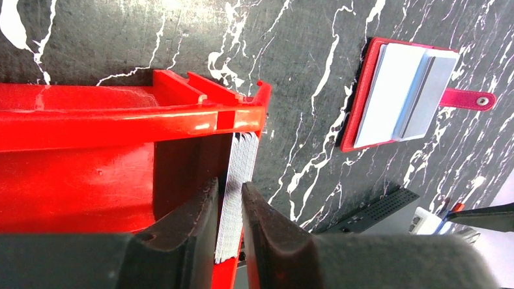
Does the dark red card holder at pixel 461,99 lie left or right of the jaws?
Right
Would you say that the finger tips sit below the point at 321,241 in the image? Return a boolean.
False
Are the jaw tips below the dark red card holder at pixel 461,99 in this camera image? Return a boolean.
True
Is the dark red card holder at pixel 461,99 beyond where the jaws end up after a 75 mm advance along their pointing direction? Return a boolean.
True
